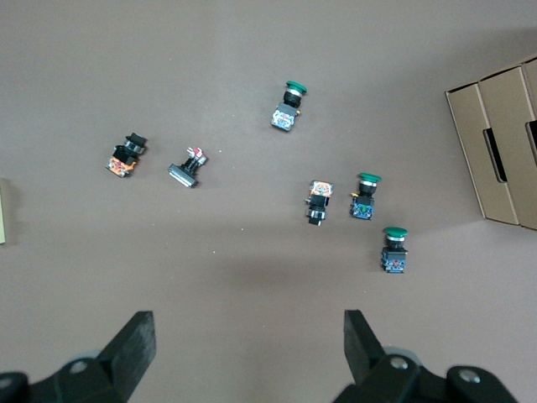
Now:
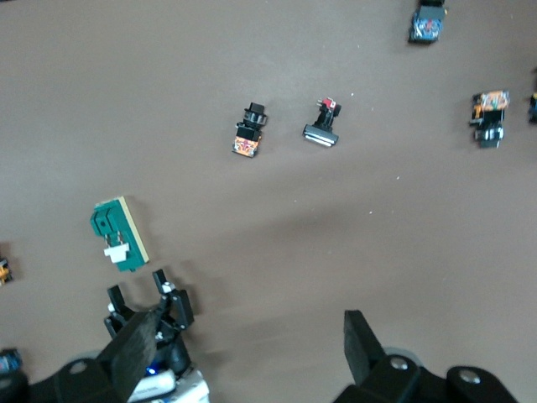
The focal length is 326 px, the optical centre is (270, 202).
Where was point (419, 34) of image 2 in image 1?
[275, 122]
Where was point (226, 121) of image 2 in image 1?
[111, 141]
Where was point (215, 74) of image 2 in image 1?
[113, 101]
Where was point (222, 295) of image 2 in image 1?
[66, 293]
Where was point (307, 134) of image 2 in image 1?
[171, 172]
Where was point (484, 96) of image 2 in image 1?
[315, 183]
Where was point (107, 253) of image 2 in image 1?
out of view
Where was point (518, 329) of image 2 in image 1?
[315, 385]
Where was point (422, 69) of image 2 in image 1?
[278, 148]
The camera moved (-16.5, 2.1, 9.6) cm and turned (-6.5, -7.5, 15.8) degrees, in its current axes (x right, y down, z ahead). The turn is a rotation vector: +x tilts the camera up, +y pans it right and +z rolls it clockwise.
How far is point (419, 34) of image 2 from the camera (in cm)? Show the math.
Same point in image 1: (275, 122)
Lens distortion: small
With the camera's turn undone = (275, 122) rotated by (6.5, 7.5, -15.8) degrees = (290, 77)
Disparity in x = 290 − 419 = -129 px
Pixels from centre = 290 − 270 = 20 px
Depth = (focal length × move right − pixels from centre × move ahead) ÷ disparity = (326 × (-16.5) − 20 × 9.6) ÷ (-129) = (-5379 − 192) ÷ (-129) = -5571 ÷ (-129) = 43.2 cm
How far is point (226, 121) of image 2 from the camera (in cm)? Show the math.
Same point in image 1: (111, 141)
Lens distortion: small
With the camera's turn undone = (111, 141) rotated by (6.5, 7.5, -15.8) degrees = (143, 146)
Disparity in x = 143 − 226 = -83 px
Pixels from centre = 143 − 270 = -127 px
Depth = (focal length × move right − pixels from centre × move ahead) ÷ disparity = (326 × (-16.5) − (-127) × 9.6) ÷ (-83) = (-5379 − (-1219.2)) ÷ (-83) = -4159.8 ÷ (-83) = 50.1 cm
